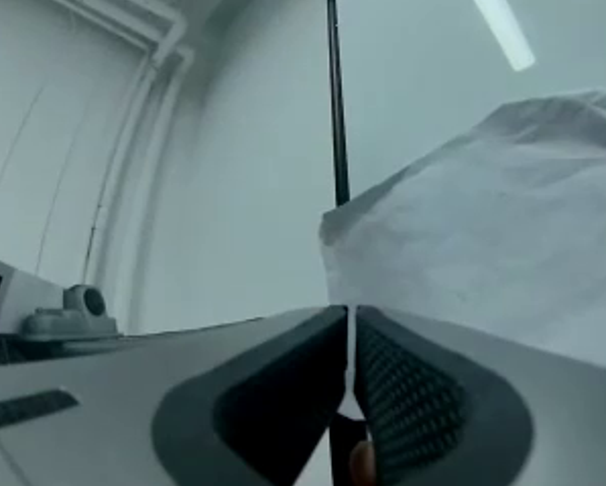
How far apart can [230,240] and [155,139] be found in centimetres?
109.9

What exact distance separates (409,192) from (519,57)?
0.510ft

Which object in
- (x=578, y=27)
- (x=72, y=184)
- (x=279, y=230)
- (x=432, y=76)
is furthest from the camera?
(x=72, y=184)

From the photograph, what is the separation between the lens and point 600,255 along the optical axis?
0.449ft

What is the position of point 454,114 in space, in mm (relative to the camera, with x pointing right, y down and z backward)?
(136, -111, -237)

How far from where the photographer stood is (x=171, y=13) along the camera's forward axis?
157.2 cm

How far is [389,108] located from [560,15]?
0.640ft

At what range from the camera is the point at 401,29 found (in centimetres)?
29.9

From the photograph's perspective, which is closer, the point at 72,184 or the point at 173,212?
the point at 72,184

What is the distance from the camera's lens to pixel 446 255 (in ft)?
0.748

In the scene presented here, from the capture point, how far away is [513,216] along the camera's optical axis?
0.182 metres

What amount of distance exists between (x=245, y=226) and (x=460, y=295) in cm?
104.1

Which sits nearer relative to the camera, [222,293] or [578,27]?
[578,27]

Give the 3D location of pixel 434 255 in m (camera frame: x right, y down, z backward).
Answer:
(0.105, 0.013, -0.238)

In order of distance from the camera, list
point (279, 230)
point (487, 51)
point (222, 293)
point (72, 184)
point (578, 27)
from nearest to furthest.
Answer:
point (578, 27)
point (487, 51)
point (279, 230)
point (222, 293)
point (72, 184)

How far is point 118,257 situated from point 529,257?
1.901 metres

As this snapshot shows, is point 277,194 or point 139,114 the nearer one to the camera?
point 277,194

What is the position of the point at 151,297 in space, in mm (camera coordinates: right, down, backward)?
(-846, 331, -1725)

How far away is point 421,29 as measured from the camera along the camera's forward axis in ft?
0.900

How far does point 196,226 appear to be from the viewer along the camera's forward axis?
5.267 ft

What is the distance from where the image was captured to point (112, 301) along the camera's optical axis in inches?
63.27

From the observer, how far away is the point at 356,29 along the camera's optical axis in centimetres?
36.9

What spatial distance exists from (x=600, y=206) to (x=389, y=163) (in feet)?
0.640
